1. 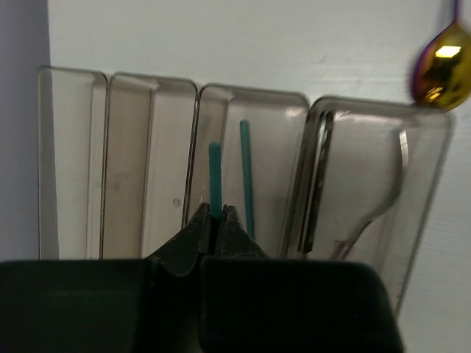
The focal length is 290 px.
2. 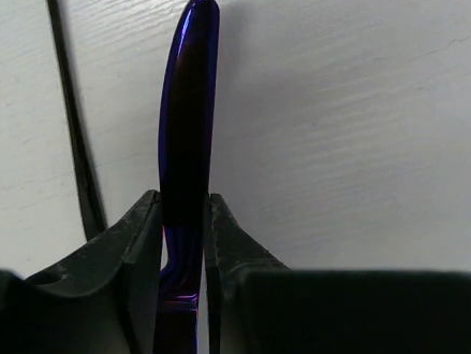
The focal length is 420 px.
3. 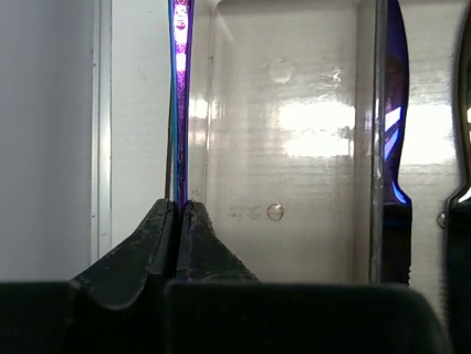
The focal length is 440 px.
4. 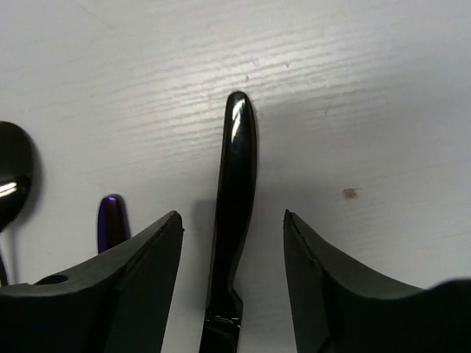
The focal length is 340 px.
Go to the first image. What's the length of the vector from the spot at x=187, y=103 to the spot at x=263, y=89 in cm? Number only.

7.4

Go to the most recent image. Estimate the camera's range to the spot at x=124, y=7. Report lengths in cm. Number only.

15.4

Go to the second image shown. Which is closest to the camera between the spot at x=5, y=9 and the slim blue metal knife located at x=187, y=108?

slim blue metal knife located at x=187, y=108

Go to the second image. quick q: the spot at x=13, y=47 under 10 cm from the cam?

no

